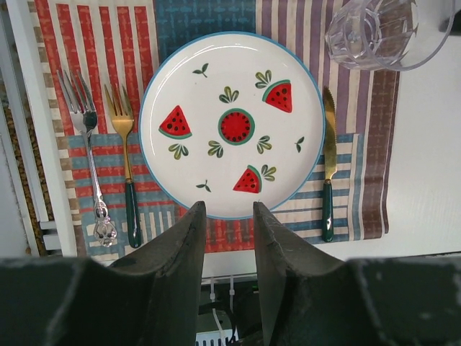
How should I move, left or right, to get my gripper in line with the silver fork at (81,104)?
My answer: left.
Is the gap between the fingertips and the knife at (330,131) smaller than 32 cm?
Yep
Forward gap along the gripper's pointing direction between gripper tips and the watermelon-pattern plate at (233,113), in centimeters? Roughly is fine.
About 17 cm along the axis.
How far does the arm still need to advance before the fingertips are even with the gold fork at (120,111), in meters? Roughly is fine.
Approximately 0.17 m.
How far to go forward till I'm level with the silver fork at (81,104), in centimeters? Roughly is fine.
16 cm ahead.
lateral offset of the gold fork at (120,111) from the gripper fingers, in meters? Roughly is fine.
Best guess: 0.12 m left.
